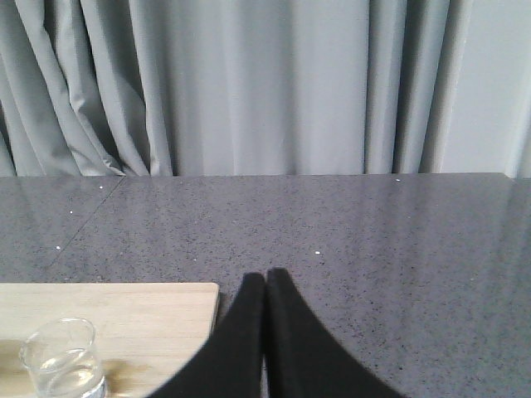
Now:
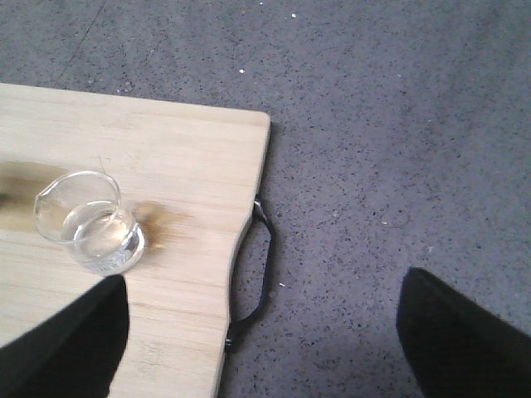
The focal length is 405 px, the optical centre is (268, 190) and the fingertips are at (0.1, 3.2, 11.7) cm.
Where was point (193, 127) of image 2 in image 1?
[154, 299]
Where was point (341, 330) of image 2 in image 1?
out of view
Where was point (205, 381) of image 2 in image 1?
out of view
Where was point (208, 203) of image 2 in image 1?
[165, 354]
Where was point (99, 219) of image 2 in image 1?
[71, 367]
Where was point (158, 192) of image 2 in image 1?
[121, 351]
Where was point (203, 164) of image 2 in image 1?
[162, 325]
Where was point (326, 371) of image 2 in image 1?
out of view
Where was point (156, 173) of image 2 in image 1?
[121, 336]
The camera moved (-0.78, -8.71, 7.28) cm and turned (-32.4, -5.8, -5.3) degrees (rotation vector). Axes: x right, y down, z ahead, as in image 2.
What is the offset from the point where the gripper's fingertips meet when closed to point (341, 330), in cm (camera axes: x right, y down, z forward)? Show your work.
Same point in image 1: out of view, so can't triangulate
Depth by eye ~ 27.1 cm
Right of the camera = (x - centre x) * depth / focal length = (341 - 268) * 27.1 / 405 = 4.9 cm
Down from the camera = (y - centre y) * depth / focal length = (330 - 190) * 27.1 / 405 = 9.4 cm
Offset = (right, down, depth) - fingertips = (4.9, 9.4, 27.1) - (0.1, 3.2, 11.7) = (4.8, 6.2, 15.4) cm
Between the fingers? no
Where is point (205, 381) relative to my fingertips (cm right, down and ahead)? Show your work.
Same point in image 1: out of view, so can't triangulate
Depth by eye ~ 23.9 cm
Right of the camera = (x - centre x) * depth / focal length = (205 - 268) * 23.9 / 405 = -3.7 cm
Down from the camera = (y - centre y) * depth / focal length = (381 - 190) * 23.9 / 405 = 11.3 cm
Offset = (right, down, depth) - fingertips = (-3.7, 11.3, 23.9) - (0.1, 3.2, 11.7) = (-3.8, 8.1, 12.2) cm
Between the fingers? no
